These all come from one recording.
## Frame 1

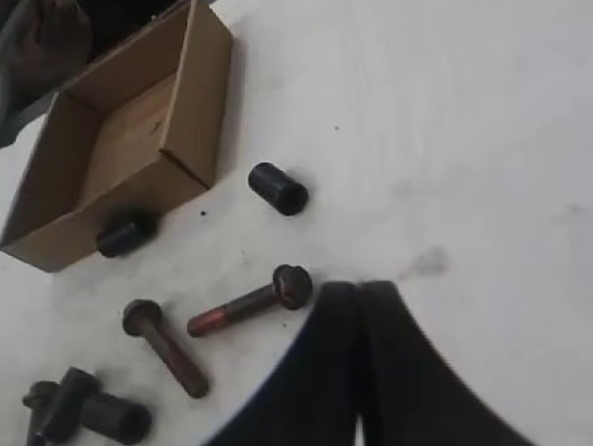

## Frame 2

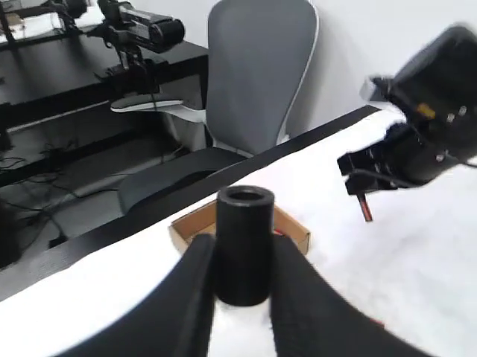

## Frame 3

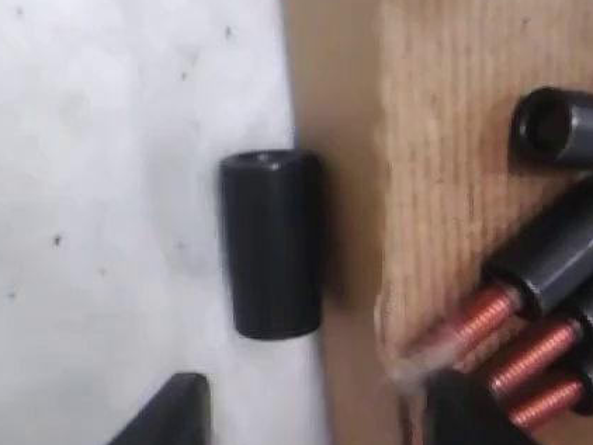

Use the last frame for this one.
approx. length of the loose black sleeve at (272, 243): 37 millimeters
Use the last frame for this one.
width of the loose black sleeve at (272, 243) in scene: 21 millimeters
